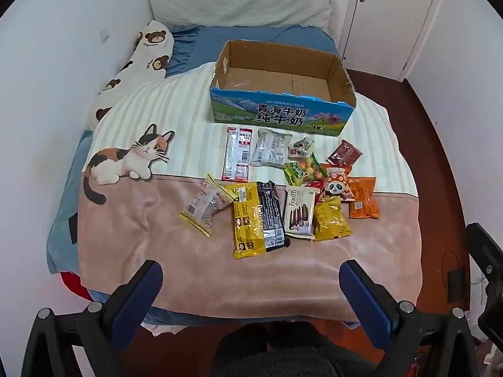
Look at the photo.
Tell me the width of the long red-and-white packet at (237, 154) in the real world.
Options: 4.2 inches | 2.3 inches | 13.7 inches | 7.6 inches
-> 2.3 inches
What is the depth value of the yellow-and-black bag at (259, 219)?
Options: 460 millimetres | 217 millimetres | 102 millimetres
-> 460 millimetres
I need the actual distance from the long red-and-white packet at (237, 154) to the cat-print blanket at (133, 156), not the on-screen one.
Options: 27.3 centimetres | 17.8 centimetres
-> 27.3 centimetres
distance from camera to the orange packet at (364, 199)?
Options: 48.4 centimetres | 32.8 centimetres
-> 48.4 centimetres
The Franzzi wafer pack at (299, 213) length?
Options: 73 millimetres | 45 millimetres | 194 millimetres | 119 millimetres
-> 119 millimetres
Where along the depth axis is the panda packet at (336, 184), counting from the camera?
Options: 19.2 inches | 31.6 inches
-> 19.2 inches
